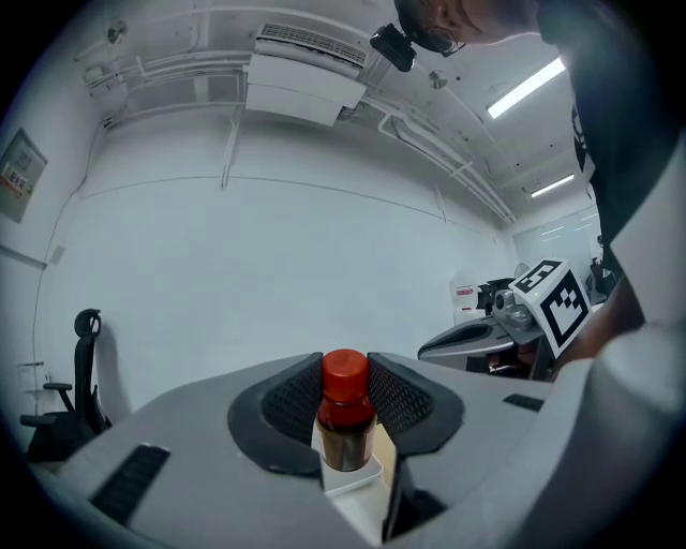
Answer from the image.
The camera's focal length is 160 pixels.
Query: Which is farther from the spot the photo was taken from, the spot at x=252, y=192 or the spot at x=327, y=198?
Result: the spot at x=327, y=198
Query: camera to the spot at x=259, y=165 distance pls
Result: 1059 millimeters
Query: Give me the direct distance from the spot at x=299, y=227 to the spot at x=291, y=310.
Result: 569 millimeters
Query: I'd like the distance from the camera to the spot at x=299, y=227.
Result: 1097 millimeters
